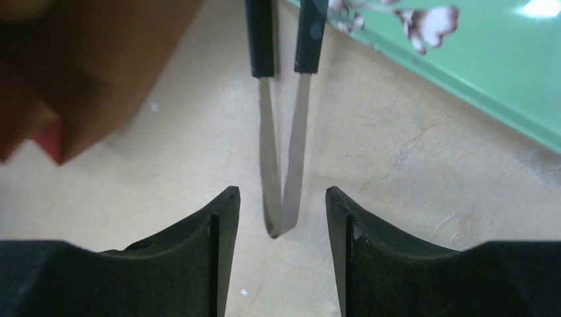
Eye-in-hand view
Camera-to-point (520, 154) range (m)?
0.172

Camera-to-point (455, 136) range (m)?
0.179

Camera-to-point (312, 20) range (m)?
0.153

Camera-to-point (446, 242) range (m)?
0.190

